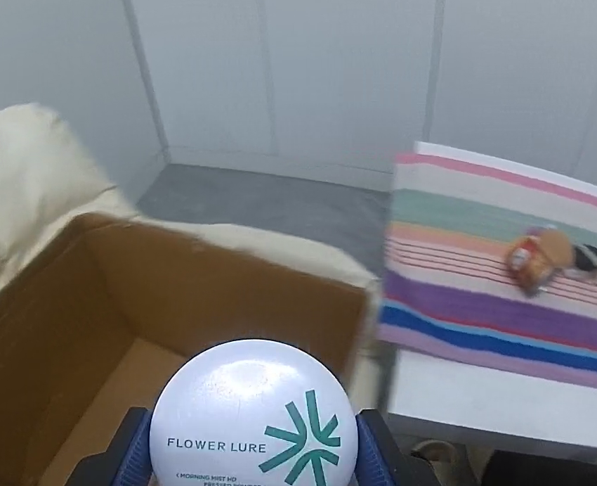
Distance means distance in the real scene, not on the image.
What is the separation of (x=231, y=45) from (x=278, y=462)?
1.25 metres

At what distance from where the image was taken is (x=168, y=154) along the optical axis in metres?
1.53

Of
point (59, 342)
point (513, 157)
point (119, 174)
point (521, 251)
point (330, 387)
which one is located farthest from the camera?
point (119, 174)

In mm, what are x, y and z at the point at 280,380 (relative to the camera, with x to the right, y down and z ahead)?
(-4, 35, 108)

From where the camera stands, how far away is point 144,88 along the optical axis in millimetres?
1309

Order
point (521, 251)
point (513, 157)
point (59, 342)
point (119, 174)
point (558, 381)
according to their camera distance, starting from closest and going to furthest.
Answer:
1. point (59, 342)
2. point (558, 381)
3. point (521, 251)
4. point (513, 157)
5. point (119, 174)

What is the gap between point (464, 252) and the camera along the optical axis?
58.0 centimetres

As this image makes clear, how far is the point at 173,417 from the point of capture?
9.9cm

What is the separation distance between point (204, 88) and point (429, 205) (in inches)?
35.88

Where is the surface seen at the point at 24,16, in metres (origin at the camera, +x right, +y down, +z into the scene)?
(-0.607, -0.565, 0.763)

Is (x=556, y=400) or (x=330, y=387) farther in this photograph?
(x=556, y=400)

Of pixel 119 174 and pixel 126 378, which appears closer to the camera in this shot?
pixel 126 378

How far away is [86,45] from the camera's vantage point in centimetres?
100.1

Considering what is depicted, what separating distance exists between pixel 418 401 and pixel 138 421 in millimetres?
390

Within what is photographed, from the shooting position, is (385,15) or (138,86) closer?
(385,15)

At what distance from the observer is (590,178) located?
108.3 centimetres

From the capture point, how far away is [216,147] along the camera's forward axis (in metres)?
1.45

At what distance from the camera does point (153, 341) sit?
1.665ft

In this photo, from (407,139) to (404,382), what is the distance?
3.066ft

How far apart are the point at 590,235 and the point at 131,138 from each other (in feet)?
4.19

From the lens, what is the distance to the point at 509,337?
0.48 meters

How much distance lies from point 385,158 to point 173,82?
28.09 inches

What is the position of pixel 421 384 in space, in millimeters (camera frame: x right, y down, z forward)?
(138, 149, 441)
